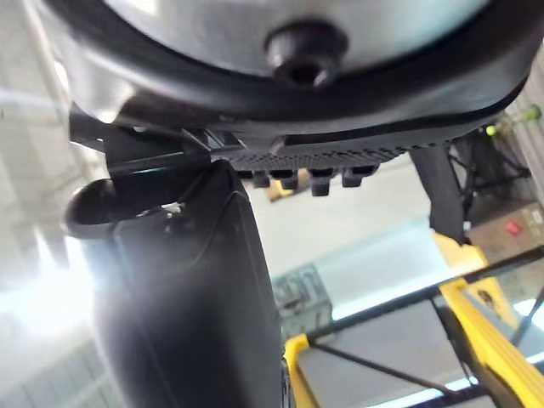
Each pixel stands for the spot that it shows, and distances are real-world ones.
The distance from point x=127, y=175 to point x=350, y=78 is 2.3 inches.
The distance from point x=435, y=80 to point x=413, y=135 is 0.6 inches.
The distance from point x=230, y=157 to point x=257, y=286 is 1.6 inches.
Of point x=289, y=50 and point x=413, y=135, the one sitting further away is point x=413, y=135.
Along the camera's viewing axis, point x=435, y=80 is 2.2 inches out.
